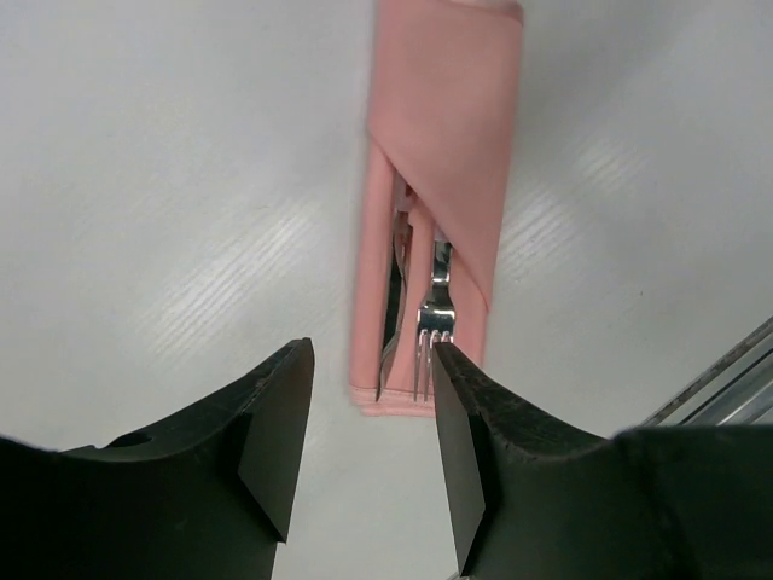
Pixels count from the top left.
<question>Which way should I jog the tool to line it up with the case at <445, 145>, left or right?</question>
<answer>Right.</answer>
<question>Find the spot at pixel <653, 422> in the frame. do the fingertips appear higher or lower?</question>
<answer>Higher.</answer>
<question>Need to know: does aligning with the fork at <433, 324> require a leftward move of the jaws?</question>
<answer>No.</answer>
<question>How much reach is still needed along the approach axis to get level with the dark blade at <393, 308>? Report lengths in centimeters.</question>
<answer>9.8 cm.</answer>
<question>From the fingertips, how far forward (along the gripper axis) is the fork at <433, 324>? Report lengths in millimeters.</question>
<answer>92 mm.</answer>
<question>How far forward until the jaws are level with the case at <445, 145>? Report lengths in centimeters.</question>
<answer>15.3 cm.</answer>
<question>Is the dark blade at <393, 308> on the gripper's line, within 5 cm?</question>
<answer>No.</answer>
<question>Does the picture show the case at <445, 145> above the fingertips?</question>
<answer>Yes.</answer>
